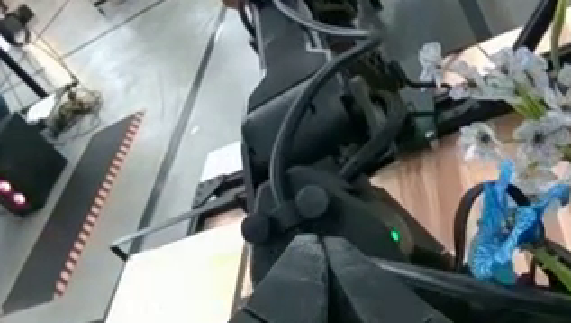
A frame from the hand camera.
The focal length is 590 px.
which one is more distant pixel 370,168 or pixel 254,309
pixel 370,168
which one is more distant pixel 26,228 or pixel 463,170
pixel 26,228
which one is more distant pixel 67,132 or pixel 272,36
pixel 67,132
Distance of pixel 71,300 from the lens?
~273.8 centimetres
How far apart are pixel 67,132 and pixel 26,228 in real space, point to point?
~96.8 centimetres
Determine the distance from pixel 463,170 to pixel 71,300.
~242.5 centimetres
